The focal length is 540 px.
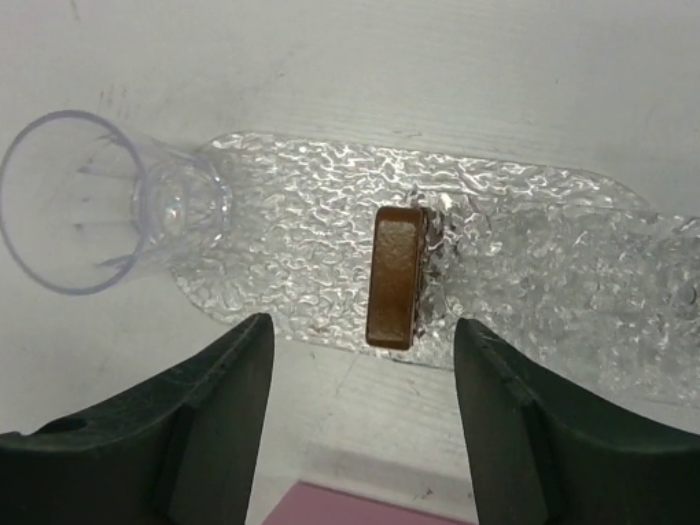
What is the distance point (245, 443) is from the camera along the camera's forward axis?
11.9 centimetres

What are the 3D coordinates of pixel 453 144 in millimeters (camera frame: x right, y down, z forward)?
(57, -64, 293)

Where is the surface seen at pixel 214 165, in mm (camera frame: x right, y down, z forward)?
(-82, -59, 333)

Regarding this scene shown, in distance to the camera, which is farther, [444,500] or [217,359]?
[444,500]

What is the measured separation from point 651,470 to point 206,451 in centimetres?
6.9

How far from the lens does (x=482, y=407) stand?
0.368 feet

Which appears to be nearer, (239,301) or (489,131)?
(489,131)

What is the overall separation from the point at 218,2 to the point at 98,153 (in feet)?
0.379

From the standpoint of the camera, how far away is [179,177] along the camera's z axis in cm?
27.4

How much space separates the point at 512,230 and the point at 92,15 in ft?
0.965

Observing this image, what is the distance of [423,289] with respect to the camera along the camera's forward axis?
11.90 inches

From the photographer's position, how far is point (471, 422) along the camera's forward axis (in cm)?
12.4

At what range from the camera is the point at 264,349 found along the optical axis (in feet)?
0.460

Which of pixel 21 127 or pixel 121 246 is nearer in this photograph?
pixel 121 246

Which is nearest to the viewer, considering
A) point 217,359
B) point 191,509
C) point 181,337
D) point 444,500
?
point 191,509

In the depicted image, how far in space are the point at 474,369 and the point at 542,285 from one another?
0.182 m

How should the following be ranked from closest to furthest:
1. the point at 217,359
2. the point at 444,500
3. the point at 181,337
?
the point at 217,359, the point at 444,500, the point at 181,337

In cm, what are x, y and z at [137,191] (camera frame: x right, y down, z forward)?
(-13.3, -4.4, 34.3)

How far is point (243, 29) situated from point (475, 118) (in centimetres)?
14.7

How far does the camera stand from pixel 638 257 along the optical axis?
0.891 ft

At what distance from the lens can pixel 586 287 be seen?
280 mm

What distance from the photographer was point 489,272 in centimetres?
29.3

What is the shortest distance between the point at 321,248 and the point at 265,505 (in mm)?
167
